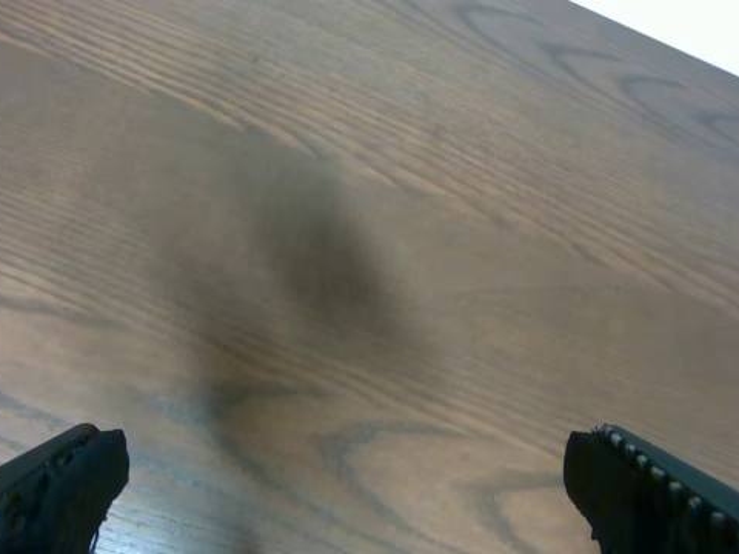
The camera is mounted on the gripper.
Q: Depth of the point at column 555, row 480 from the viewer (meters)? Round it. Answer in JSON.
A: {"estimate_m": 0.36}
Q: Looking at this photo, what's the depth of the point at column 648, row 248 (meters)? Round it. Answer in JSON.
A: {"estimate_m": 0.48}
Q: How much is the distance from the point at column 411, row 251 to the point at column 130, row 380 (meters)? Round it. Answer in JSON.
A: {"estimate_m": 0.22}
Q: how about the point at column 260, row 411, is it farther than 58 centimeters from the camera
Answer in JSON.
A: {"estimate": false}
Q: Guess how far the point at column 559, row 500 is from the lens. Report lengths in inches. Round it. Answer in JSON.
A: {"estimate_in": 14}
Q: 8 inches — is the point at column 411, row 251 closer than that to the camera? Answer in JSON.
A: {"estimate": false}
